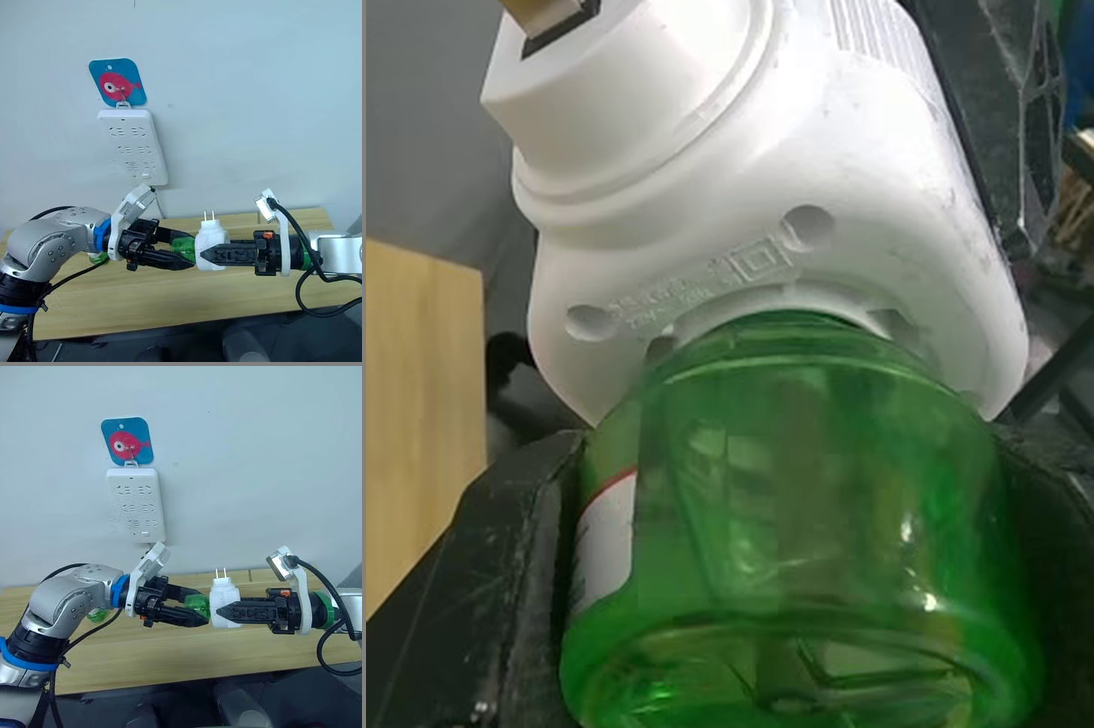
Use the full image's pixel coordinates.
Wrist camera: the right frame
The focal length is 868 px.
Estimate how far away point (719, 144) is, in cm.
8.1
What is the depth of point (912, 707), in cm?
7.3
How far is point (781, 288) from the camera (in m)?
0.09
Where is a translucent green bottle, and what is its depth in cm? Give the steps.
Pixel: (786, 558)
Opposite edges: (577, 547), (1011, 540)
Span in pixels = √((1011 − 577)² + (547 − 540)²) = 434 px
True span ≈ 3.7 cm
Distance from the camera = focal length × true span ÷ span in pixels = 868 × 3.7 ÷ 434 = 7.4 cm
